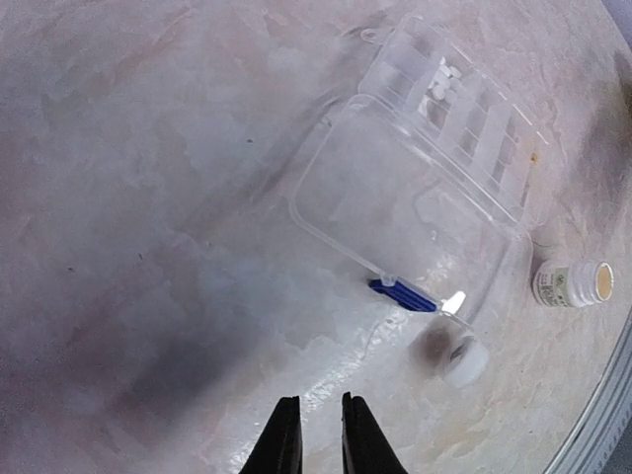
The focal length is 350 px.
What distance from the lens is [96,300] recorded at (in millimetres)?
116

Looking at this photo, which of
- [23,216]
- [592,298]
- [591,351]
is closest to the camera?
[23,216]

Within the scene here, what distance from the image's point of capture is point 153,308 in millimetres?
123

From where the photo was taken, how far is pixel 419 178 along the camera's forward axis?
0.164 meters

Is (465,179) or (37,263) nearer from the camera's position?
(37,263)

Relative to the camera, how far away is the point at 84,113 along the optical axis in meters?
0.117

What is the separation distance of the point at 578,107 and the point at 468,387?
24.9cm

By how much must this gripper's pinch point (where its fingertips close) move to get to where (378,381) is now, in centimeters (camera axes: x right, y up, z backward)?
(2.7, -1.6, -5.7)

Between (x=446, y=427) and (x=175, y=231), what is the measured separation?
0.168m

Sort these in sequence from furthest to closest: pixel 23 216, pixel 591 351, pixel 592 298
1. pixel 591 351
2. pixel 592 298
3. pixel 23 216

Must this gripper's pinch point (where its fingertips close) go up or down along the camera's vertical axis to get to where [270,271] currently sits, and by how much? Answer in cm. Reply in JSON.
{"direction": "up", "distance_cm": 3.7}

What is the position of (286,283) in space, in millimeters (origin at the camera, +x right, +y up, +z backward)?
(-12, -19, -141)

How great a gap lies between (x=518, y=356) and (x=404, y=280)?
0.102 meters

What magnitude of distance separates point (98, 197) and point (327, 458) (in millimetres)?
151

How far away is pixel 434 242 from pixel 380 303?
0.042 metres

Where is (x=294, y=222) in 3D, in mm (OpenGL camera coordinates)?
(-9, 6, -143)

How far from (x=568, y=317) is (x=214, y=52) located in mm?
274

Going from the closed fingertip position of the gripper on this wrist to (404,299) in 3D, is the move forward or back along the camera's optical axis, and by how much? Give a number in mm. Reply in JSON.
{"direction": "forward", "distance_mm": 49}

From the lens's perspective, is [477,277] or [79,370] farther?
[477,277]

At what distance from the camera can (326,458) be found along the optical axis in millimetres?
140

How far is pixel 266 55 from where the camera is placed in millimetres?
144

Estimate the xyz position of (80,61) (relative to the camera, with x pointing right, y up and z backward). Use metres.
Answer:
(-0.105, 0.078, -0.116)

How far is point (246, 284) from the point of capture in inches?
5.33

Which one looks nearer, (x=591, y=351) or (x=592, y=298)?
(x=592, y=298)

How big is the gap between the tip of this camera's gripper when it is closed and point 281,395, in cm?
4.8

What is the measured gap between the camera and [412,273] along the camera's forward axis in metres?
0.159

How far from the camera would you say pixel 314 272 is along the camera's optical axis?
0.474ft
